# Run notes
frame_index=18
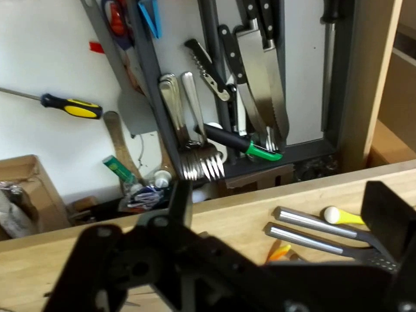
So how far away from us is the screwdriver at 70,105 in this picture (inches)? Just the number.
21.7
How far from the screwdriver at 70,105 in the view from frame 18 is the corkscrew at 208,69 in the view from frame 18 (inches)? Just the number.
9.6
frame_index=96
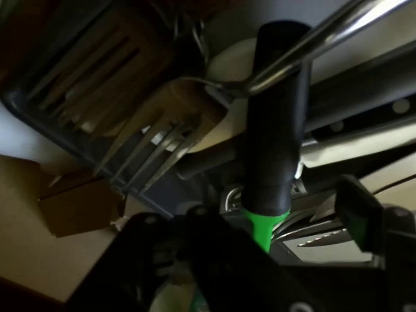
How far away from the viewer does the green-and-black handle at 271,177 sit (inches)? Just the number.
6.7
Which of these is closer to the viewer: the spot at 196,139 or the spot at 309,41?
spot at 309,41
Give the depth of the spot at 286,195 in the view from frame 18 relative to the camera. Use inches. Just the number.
19.6
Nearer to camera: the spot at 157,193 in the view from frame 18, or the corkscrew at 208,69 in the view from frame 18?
corkscrew at 208,69 in the view from frame 18
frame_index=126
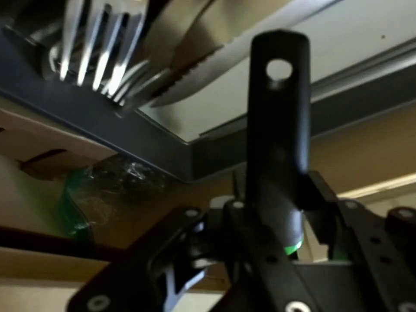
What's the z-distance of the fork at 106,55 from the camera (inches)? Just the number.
7.9
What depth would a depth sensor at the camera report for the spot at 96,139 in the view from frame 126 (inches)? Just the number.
9.5
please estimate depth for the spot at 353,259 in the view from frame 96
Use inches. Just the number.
11.5
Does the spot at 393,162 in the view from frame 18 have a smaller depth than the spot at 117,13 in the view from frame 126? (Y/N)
N
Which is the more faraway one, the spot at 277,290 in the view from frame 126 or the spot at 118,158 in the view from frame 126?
spot at 118,158 in the view from frame 126
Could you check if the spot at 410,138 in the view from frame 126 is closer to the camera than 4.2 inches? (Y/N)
N
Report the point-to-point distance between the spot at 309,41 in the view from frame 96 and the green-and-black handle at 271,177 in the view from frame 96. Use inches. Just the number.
2.9
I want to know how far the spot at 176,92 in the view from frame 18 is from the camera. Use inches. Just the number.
21.4
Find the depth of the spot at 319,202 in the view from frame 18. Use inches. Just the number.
20.4
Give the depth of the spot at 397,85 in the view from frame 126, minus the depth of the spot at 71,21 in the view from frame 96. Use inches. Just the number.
5.1
